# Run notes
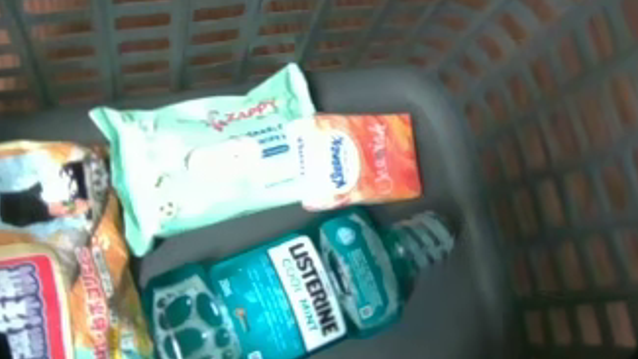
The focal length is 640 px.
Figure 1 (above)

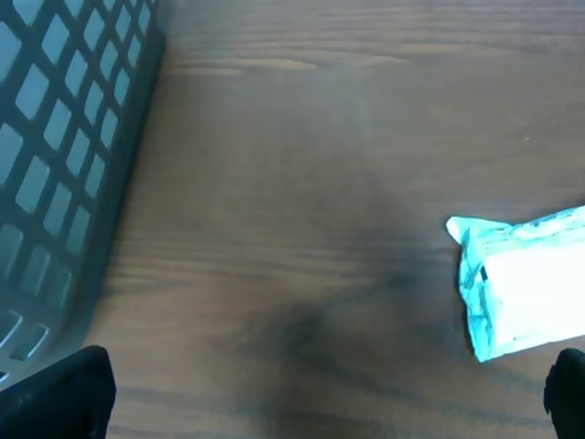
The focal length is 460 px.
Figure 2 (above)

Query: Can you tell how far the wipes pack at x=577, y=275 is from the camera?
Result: Approximately 228 millimetres
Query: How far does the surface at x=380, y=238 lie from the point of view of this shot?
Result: Approximately 283 millimetres
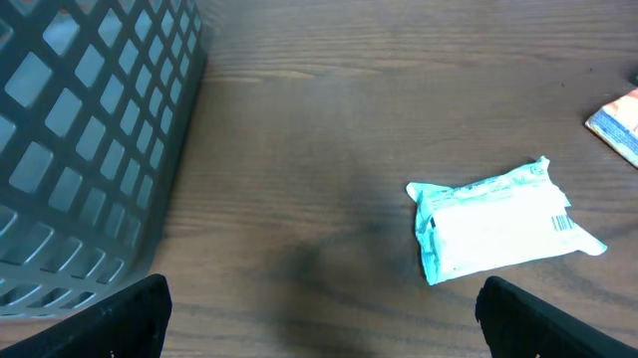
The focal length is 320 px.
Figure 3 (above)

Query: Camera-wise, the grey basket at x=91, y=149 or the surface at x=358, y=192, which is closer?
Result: The grey basket at x=91, y=149
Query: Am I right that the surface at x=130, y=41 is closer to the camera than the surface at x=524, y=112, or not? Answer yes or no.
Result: Yes
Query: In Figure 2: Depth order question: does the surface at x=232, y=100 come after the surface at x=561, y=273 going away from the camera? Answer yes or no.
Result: Yes
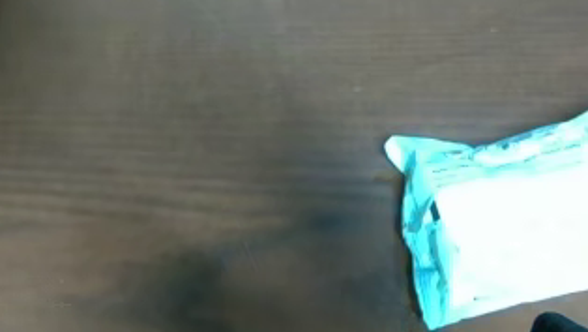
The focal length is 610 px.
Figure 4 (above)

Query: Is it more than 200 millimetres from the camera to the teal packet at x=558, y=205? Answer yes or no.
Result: Yes
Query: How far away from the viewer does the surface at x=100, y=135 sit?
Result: Approximately 294 millimetres
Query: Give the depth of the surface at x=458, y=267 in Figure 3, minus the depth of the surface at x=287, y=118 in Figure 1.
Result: -135 millimetres
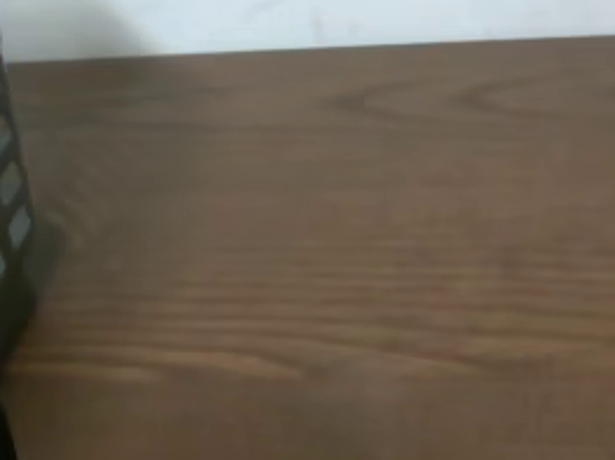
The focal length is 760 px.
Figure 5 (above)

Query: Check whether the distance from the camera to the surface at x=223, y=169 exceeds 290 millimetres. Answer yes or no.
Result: Yes
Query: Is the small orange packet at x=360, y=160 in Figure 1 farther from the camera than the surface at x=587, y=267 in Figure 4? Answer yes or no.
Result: Yes
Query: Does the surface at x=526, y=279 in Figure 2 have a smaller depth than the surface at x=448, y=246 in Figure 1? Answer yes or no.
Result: Yes
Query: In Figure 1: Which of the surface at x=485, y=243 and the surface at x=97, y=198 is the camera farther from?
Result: The surface at x=485, y=243
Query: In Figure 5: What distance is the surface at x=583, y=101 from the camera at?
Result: Approximately 499 millimetres
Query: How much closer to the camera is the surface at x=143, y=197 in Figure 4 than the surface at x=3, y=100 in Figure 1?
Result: 51 millimetres
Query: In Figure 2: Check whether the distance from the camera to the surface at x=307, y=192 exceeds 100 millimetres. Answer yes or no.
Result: Yes
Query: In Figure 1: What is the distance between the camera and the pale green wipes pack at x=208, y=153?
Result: Approximately 356 millimetres
